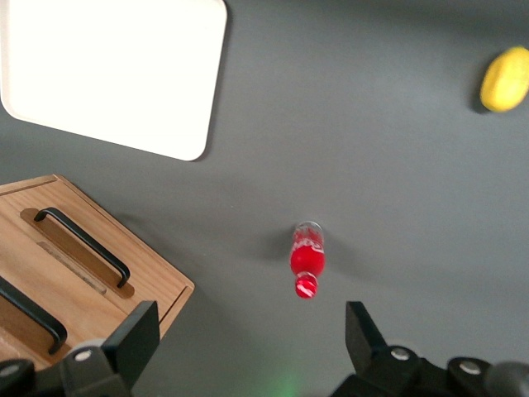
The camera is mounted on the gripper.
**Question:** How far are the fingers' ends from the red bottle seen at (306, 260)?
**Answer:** 30.2 centimeters

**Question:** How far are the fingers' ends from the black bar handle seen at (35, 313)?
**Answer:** 31.8 centimeters

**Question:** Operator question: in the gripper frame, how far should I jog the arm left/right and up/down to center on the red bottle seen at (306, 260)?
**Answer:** right 6.1 centimeters and down 7.1 centimeters

